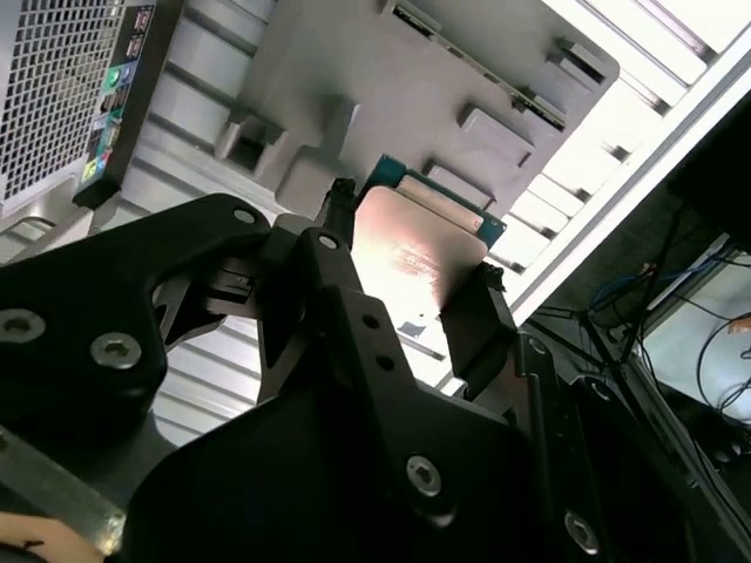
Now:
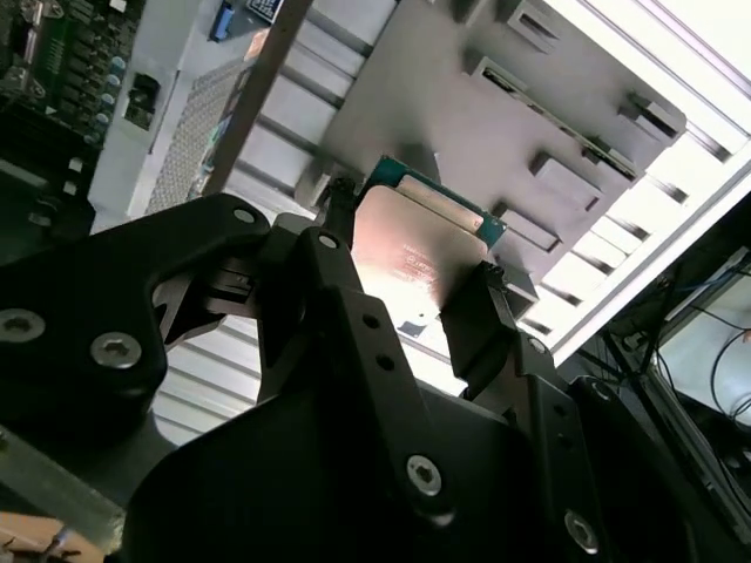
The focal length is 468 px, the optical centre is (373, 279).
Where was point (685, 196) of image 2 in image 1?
[627, 154]
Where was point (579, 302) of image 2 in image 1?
[523, 269]
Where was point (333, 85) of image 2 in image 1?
[243, 30]
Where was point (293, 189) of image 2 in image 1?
[213, 146]
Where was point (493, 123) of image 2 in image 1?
[415, 72]
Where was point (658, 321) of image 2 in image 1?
[641, 311]
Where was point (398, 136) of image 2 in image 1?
[318, 88]
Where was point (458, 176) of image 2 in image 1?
[383, 131]
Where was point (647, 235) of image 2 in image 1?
[589, 196]
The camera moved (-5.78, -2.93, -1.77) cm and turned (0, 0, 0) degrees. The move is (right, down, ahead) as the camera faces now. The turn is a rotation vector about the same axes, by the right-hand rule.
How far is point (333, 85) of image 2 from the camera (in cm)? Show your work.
Same point in image 1: (243, 30)
Lens distortion: small
Corrected for the turn = (243, 30) rotated by (0, 0, 0) degrees = (243, 30)
Parallax in x = 243 - 333 = -90 px
Pixels from centre = 243 - 373 = -130 px
Depth = (focal length * move right - pixels from centre * move ahead) / parallax = (468 * (-5.78) - (-130) * (-1.77)) / (-90) = (-2705.04 - 230.1) / (-90) = -2935.14 / (-90) = 32.6 cm
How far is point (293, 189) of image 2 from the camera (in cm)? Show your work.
Same point in image 1: (213, 146)
Lens distortion: small
Corrected for the turn = (213, 146) rotated by (0, 0, 0) degrees = (213, 146)
Parallax in x = 213 - 293 = -80 px
Pixels from centre = 213 - 373 = -160 px
Depth = (focal length * move right - pixels from centre * move ahead) / parallax = (468 * (-5.78) - (-160) * (-1.77)) / (-80) = (-2705.04 - 283.2) / (-80) = -2988.24 / (-80) = 37.4 cm
